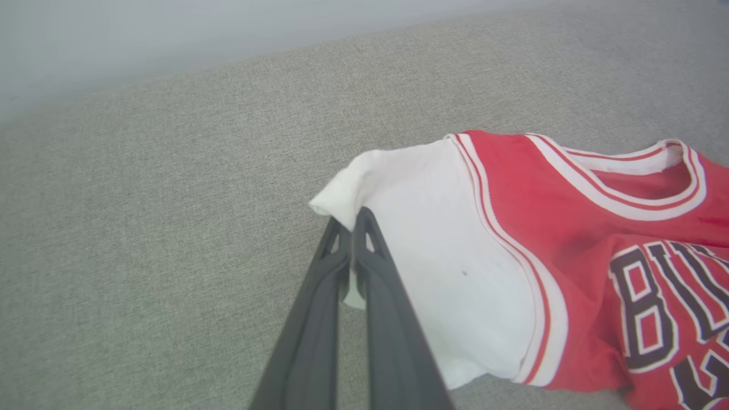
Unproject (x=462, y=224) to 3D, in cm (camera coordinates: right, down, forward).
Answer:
(6.1, 1.7, 17.0)

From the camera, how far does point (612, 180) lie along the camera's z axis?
0.711ft

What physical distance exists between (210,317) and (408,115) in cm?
20.6

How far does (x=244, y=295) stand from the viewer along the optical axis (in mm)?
173

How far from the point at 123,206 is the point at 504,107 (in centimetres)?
31.4

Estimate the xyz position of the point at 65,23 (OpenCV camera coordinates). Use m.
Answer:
(-0.343, -0.201, 0.297)

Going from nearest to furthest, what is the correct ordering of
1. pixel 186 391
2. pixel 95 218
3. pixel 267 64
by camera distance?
1. pixel 186 391
2. pixel 95 218
3. pixel 267 64

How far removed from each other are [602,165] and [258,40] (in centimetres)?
43.1

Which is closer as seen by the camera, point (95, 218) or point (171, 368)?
point (171, 368)

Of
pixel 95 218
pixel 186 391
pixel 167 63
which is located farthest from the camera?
pixel 167 63

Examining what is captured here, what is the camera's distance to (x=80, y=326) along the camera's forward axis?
16.2 centimetres

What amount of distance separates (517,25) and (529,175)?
21.8cm

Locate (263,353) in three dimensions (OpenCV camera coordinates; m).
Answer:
(-0.057, 0.093, 0.162)

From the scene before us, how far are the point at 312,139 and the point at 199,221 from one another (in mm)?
102

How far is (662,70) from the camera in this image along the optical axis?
292 millimetres

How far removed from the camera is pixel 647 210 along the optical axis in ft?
0.656

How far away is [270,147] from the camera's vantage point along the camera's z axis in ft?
0.715

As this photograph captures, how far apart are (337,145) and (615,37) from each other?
1.212ft

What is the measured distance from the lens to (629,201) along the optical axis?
0.660 ft

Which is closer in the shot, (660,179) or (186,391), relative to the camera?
(186,391)

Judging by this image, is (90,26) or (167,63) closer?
(90,26)

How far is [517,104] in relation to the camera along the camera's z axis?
0.250 m

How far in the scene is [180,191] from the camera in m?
0.199
